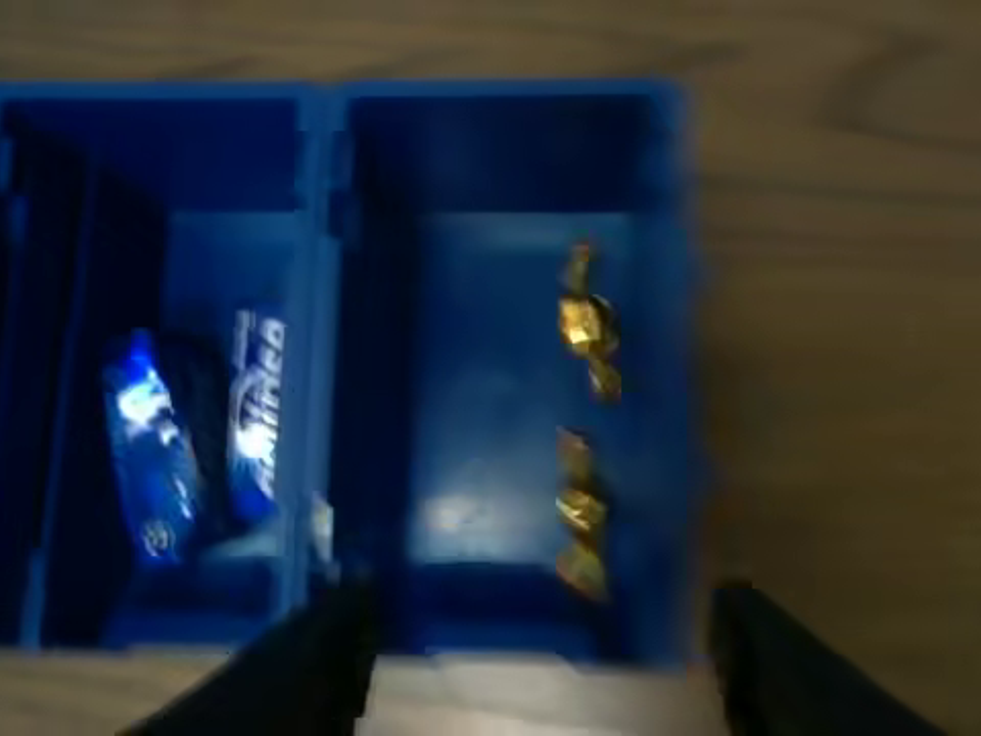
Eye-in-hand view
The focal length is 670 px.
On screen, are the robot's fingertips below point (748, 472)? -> Yes.
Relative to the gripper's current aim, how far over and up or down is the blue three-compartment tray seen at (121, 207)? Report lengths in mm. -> Left: 157 mm and up: 14 mm.
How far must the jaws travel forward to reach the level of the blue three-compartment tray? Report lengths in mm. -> About 161 mm.
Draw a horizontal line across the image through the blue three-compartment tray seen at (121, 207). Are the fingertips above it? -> No.
